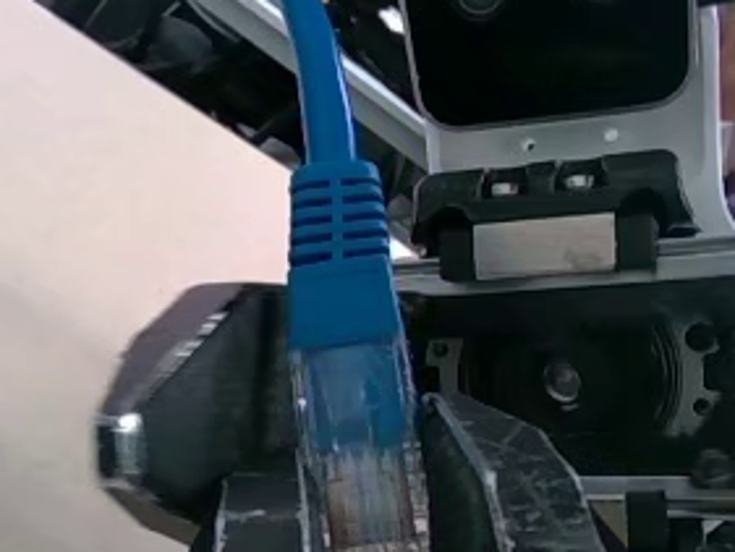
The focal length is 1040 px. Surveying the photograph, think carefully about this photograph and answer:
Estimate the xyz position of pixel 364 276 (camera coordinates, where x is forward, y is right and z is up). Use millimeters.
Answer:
(101, 0, 0)

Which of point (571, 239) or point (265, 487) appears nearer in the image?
point (265, 487)

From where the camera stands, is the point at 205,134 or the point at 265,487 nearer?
the point at 265,487

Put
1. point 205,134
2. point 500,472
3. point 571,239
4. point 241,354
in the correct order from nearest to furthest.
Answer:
point 500,472
point 241,354
point 571,239
point 205,134

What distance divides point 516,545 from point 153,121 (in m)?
0.527

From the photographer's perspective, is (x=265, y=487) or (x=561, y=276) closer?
(x=265, y=487)

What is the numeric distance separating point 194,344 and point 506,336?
6.4 centimetres

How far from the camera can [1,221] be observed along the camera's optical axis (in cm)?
37.1

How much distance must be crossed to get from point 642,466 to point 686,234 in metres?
0.034

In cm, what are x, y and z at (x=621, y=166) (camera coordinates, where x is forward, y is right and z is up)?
(15.2, 3.5, 1.5)

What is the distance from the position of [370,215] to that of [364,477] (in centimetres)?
2.7

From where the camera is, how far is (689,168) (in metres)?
0.160

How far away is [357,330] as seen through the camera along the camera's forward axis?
0.098 meters

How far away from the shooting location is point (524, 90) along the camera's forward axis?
16.7cm

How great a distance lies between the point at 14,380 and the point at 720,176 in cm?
21.0

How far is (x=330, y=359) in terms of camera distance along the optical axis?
0.097 m

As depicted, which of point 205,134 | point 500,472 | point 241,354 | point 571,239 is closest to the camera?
point 500,472

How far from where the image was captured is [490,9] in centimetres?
16.1

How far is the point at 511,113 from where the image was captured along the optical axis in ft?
0.554

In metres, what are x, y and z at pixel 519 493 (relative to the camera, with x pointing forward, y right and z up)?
(0.079, 0.011, -0.016)

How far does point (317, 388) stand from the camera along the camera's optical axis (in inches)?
3.80

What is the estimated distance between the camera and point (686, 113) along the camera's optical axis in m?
0.160
